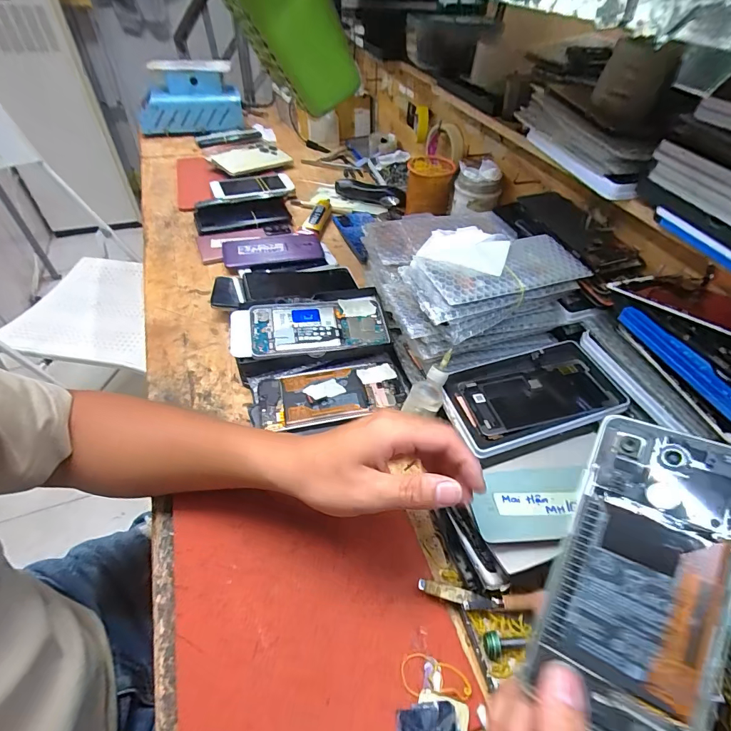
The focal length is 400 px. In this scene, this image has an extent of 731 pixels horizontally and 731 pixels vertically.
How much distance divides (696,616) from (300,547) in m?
0.270

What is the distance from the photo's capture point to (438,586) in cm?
31.1

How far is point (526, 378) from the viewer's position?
16.67 inches

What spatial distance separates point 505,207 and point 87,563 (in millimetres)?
693

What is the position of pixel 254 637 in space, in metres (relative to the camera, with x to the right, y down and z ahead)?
(-0.082, 0.204, 0.295)

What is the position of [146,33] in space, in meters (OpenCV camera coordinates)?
(-0.808, -1.230, 1.529)

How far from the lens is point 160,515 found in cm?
36.0

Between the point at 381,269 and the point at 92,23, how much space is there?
1808 mm

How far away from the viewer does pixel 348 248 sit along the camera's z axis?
2.277 ft

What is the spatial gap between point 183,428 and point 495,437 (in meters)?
0.281

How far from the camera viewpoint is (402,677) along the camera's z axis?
11.08 inches

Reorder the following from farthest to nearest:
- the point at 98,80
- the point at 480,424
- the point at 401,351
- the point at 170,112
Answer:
the point at 98,80 > the point at 170,112 > the point at 401,351 > the point at 480,424

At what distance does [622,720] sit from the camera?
180 mm

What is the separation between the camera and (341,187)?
2.580 feet

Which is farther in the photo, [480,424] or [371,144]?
[371,144]

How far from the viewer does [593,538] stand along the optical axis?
0.214 metres

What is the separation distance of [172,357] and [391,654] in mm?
396

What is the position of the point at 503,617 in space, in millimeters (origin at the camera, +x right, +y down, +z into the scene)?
(110, 200, 306)

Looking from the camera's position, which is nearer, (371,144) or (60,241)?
(371,144)

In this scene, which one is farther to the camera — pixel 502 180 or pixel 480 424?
pixel 502 180

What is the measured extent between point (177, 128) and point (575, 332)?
959 millimetres

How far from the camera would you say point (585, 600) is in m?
0.204

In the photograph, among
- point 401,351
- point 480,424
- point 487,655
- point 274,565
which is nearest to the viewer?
point 487,655
